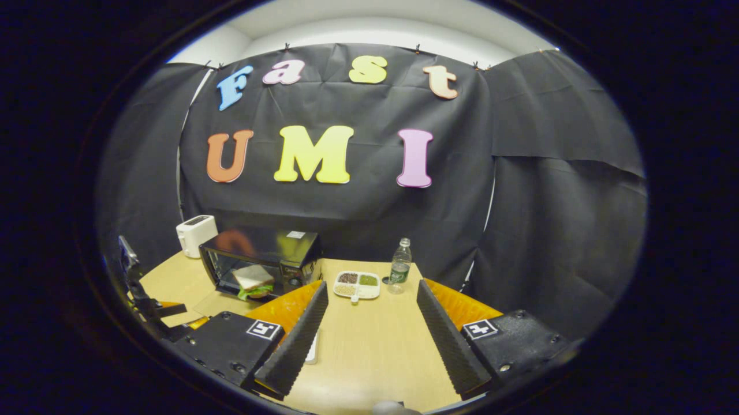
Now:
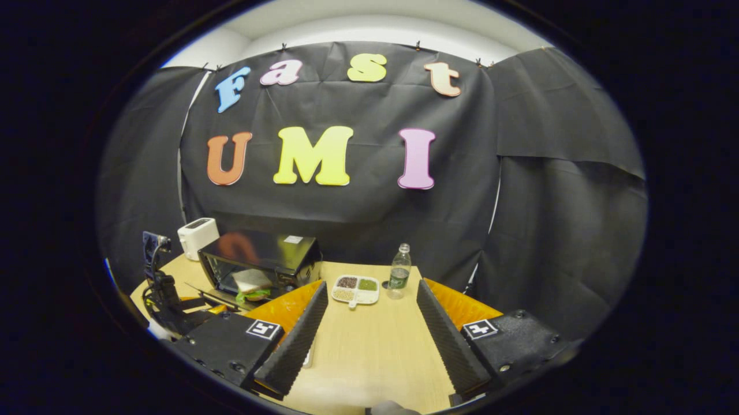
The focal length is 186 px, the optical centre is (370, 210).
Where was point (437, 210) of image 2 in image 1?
[435, 208]
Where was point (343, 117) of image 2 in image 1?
[344, 117]
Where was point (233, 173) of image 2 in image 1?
[233, 171]
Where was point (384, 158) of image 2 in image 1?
[383, 157]
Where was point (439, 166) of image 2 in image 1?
[436, 166]
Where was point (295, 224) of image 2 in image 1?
[295, 221]
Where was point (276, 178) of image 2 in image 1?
[276, 176]
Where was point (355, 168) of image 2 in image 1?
[355, 166]
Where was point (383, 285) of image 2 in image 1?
[384, 280]
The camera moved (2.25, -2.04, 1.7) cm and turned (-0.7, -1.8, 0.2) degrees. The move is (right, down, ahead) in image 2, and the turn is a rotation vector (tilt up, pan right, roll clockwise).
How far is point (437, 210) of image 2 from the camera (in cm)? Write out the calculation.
Match in image 1: (435, 208)
Lens distortion: small
Corrected for the turn = (435, 208) rotated by (0.7, 1.8, -0.2) degrees = (442, 205)
Parallax in x = 442 - 437 = 5 px, too small to triangulate
Depth ≈ 79.2 cm
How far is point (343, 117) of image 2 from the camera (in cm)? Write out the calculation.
Match in image 1: (344, 117)
Lens distortion: too large to triangulate
Depth ≈ 69.3 cm
